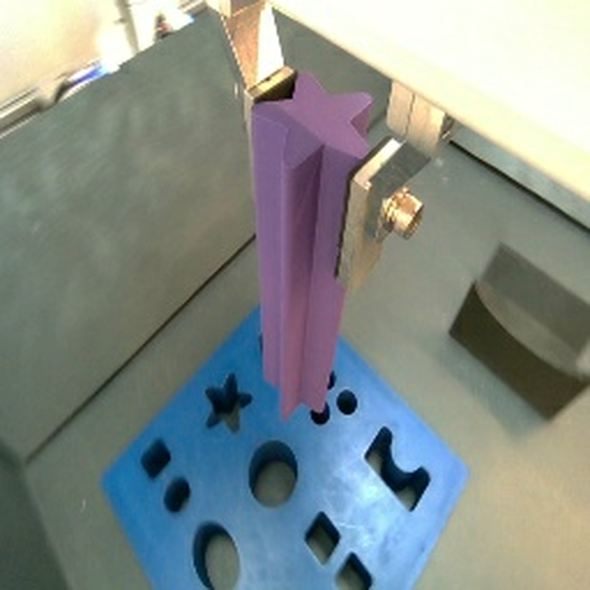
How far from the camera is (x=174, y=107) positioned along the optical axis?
1.380 ft

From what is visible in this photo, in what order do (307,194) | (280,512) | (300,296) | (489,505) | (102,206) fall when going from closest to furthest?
(307,194)
(300,296)
(280,512)
(489,505)
(102,206)

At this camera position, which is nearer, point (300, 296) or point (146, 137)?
point (300, 296)

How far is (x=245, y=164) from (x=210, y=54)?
0.350 ft

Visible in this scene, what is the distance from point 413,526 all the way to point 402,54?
29.2cm

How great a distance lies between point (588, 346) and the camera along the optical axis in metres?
0.393

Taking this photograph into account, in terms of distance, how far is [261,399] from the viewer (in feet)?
1.133

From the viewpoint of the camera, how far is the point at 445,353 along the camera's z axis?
414mm

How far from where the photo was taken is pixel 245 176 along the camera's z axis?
48.1 centimetres

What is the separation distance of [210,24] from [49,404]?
375 mm

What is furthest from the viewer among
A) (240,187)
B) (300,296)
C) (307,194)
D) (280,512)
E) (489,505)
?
(240,187)

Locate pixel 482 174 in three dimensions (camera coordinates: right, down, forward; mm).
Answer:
(295, -140, 542)

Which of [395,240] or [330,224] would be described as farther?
[395,240]

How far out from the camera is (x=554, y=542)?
32.8 centimetres

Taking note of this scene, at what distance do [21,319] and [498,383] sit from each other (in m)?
0.502

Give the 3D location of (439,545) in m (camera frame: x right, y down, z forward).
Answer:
(0.139, 0.172, 0.330)

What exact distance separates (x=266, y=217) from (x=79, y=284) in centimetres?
31.2

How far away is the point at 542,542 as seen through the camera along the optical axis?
328 mm

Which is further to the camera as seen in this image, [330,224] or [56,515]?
[56,515]

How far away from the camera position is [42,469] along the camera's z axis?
37.3 centimetres

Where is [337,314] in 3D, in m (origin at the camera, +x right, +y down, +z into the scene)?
(0.023, 0.006, 0.166)

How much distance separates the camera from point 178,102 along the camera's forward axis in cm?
42.3

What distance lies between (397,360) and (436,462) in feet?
0.370
